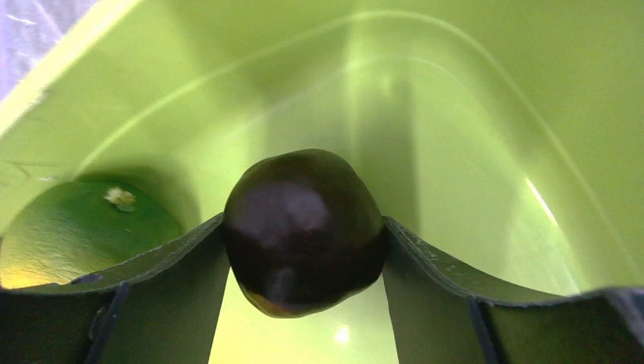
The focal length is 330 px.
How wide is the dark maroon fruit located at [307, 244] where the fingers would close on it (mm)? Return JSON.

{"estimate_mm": 57}

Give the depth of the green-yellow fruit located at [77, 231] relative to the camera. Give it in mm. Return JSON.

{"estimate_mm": 139}

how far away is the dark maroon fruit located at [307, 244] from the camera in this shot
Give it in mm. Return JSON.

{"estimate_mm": 106}

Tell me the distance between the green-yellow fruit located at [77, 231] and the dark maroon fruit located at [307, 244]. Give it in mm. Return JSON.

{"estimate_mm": 105}

